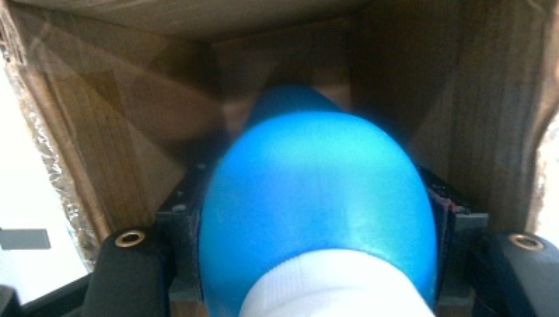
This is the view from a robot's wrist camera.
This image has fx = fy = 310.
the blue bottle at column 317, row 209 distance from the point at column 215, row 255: 2.5cm.
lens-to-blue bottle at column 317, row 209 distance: 6.2cm.
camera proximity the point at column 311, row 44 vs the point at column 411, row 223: The point at column 411, row 223.
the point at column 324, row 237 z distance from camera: 6.1cm.
